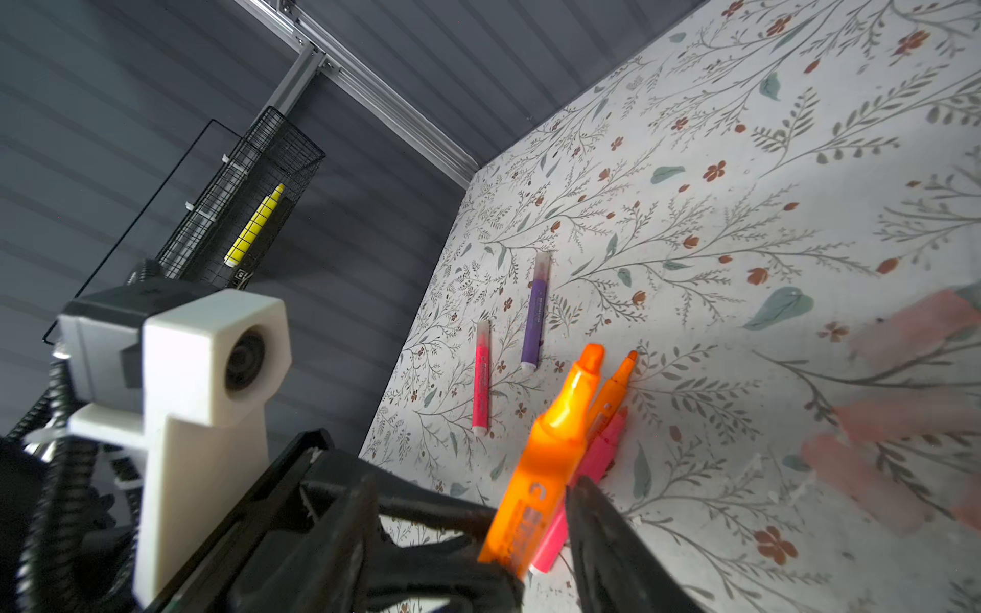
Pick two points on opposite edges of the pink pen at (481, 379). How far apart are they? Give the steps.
Physical size: about 13.3 cm
Opposite edges: (479, 434), (484, 321)
Size in pixels = sqrt((484 - 479)^2 + (434 - 321)^2) = 113 px
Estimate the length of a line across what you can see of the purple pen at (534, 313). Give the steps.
Physical size: about 13.5 cm
Opposite edges: (528, 372), (542, 252)
Size in pixels = sqrt((542 - 528)^2 + (372 - 252)^2) = 121 px
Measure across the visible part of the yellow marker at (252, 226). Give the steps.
Physical size: about 12.3 cm
Opposite edges: (228, 266), (280, 183)
Size in pixels = sqrt((280 - 228)^2 + (266 - 183)^2) = 98 px
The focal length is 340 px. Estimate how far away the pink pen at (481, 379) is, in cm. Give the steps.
Depth = focal length * physical size / size in pixels = 340 * 13.3 / 113 = 40.0 cm
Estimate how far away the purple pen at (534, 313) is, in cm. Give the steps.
Depth = focal length * physical size / size in pixels = 340 * 13.5 / 121 = 37.9 cm
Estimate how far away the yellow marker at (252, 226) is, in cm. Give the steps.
Depth = focal length * physical size / size in pixels = 340 * 12.3 / 98 = 42.7 cm
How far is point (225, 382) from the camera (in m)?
0.092
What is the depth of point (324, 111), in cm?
66.3
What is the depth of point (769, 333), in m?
0.195
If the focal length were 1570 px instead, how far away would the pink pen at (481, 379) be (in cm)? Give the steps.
Depth = focal length * physical size / size in pixels = 1570 * 13.3 / 113 = 184.8 cm
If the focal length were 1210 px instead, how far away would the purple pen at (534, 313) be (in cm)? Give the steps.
Depth = focal length * physical size / size in pixels = 1210 * 13.5 / 121 = 135.0 cm
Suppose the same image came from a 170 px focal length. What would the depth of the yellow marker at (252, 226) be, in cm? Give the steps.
Depth = focal length * physical size / size in pixels = 170 * 12.3 / 98 = 21.3 cm
